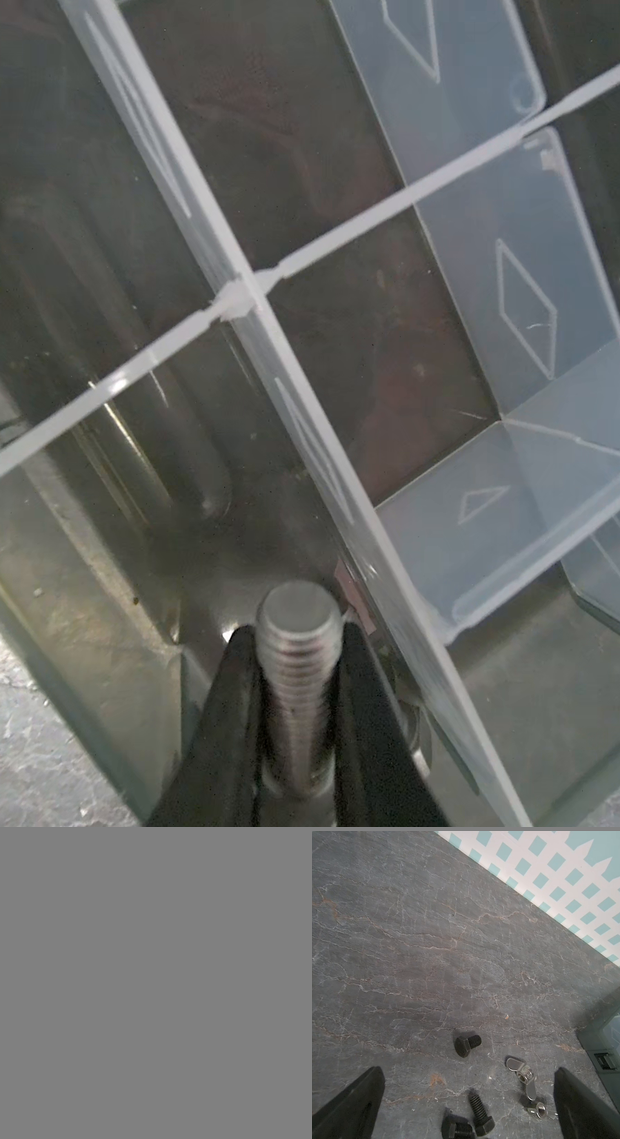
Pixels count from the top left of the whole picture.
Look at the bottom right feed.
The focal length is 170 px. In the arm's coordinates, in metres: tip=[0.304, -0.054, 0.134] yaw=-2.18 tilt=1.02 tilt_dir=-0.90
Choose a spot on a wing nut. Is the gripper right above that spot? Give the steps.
Wing nut: pixel (520, 1071)
Spot straight below the gripper: (416, 1079)
Offset right in the picture: about 0.139 m
Offset up in the picture: about 0.008 m
Picture right, in the arm's axes = (cos(yaw), sin(yaw)) = (cos(-2.18), sin(-2.18)) = (-0.572, -0.820)
Picture up, in the arm's axes = (-sin(yaw), cos(yaw)) = (0.820, -0.572)
Move = offset right * picture right + offset up * picture up = 0.139 * (-0.572, -0.820) + 0.008 * (0.820, -0.572) = (-0.073, -0.119) m
Target = tip + move = (0.304, -0.054) + (-0.073, -0.119) = (0.231, -0.173) m
Length of the move = sqrt((-0.073)^2 + (-0.119)^2) = 0.140 m
Lined up (within 0.02 m)? 0.140 >= 0.02, so no
